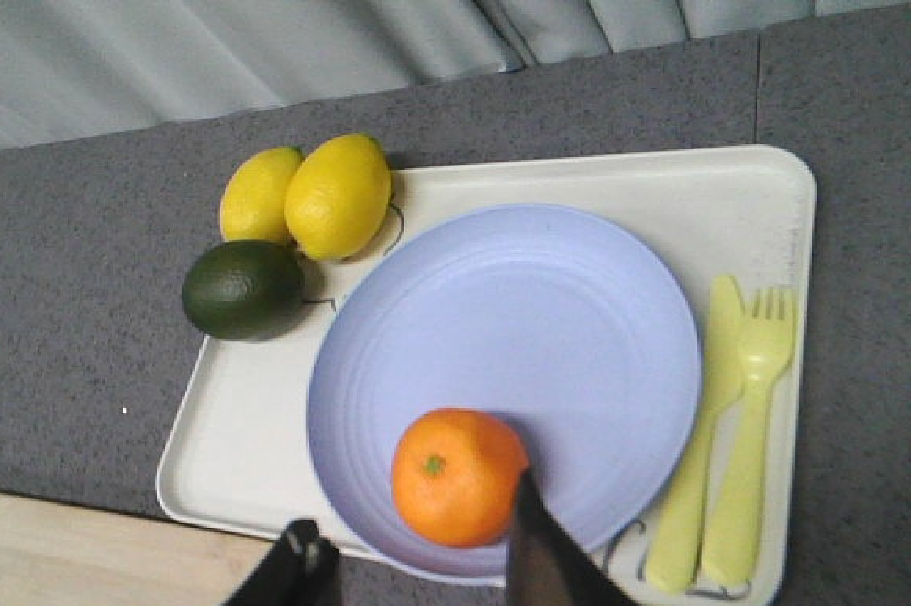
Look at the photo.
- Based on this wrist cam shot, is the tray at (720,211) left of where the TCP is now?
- nope
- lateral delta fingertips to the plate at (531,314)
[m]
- right 0.071 metres
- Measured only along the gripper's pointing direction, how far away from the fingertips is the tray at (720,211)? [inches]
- 13.3 inches
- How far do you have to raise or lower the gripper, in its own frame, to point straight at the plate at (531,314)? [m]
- down 0.066 metres
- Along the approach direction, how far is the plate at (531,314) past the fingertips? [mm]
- 341 millimetres
